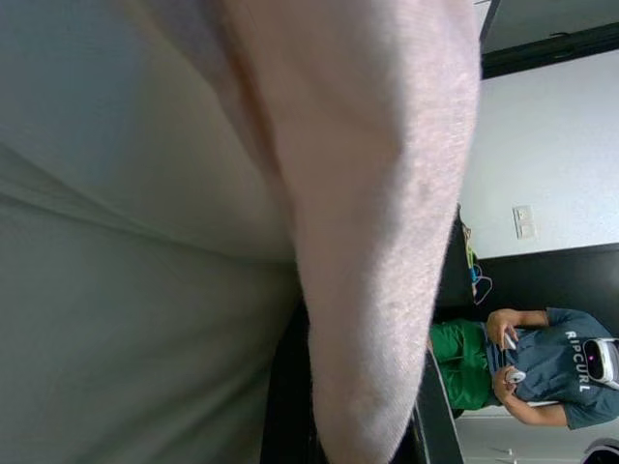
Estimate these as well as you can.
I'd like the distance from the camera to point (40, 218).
8.2 cm
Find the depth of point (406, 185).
6.6 cm
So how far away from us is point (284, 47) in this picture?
6.6 cm
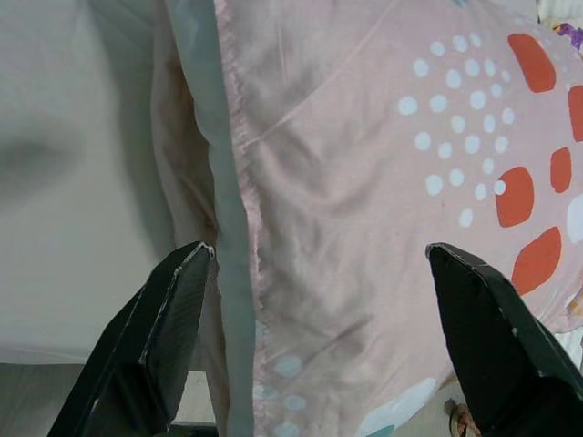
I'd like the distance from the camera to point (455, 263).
9.7 cm
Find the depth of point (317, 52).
16.0 cm
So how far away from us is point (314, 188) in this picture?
16.6 cm
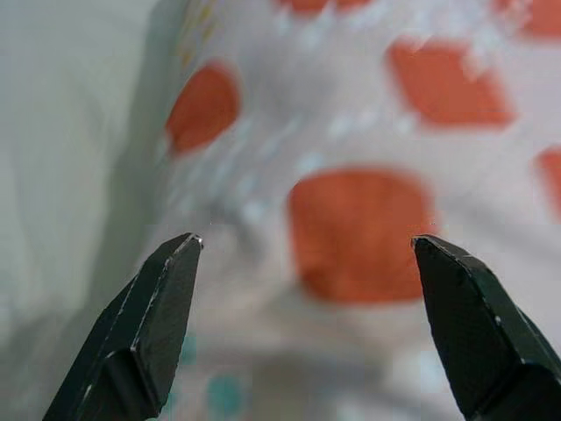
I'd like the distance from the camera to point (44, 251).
24.3 cm
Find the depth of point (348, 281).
13.9 cm
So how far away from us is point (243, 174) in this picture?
17.5 cm
